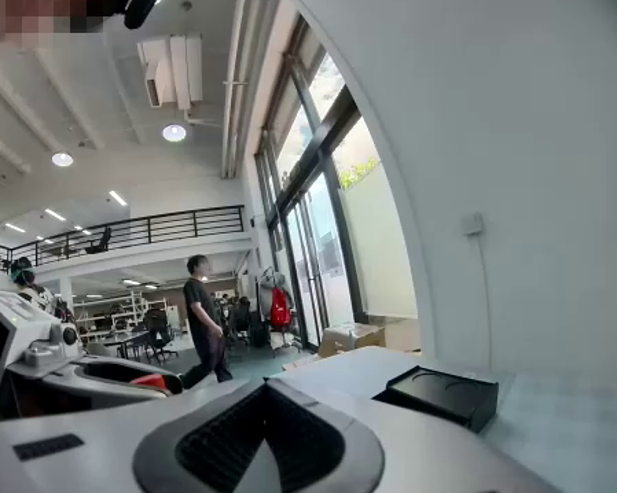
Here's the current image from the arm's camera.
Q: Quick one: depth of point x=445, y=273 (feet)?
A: 3.1 feet.
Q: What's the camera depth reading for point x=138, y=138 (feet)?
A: 14.3 feet.
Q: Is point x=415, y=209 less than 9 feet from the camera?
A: Yes.
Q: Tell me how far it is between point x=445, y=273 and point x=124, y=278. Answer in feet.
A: 23.2 feet.
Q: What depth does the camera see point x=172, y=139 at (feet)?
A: 13.3 feet.
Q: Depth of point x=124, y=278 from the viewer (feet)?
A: 15.1 feet.
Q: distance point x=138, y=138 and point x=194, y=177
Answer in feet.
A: 6.7 feet.
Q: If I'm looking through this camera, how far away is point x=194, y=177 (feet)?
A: 17.5 feet.
